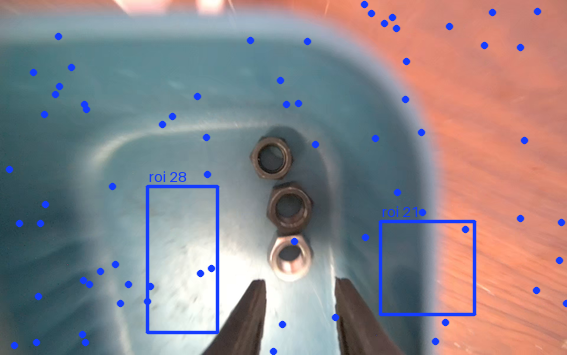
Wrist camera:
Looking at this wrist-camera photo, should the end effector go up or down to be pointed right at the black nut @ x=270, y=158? up
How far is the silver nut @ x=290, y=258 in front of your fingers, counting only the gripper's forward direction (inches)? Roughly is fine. 1
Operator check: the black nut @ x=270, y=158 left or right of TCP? left
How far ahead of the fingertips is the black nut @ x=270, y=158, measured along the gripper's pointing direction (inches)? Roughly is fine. 2
